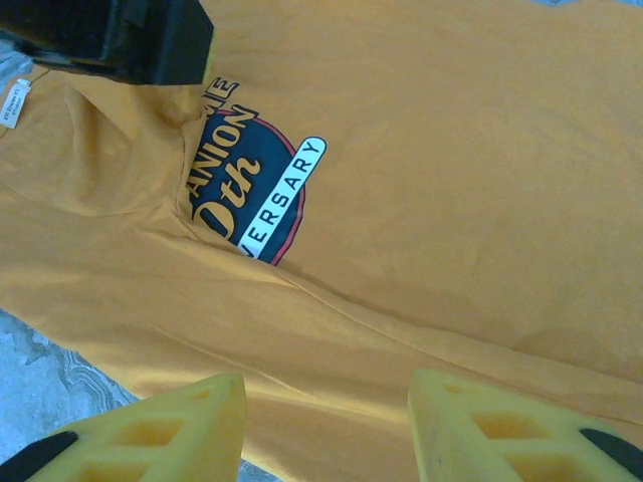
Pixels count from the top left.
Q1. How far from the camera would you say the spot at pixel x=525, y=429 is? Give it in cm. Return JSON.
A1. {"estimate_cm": 6.6}

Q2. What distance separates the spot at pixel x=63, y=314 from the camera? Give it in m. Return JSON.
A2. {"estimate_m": 0.267}

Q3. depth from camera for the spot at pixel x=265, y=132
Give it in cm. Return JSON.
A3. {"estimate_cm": 29.6}

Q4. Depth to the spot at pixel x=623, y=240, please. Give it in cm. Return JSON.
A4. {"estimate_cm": 22.3}

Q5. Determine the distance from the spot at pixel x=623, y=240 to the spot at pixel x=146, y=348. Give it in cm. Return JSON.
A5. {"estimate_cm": 29.4}

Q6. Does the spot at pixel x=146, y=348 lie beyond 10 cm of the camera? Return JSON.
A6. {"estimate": true}

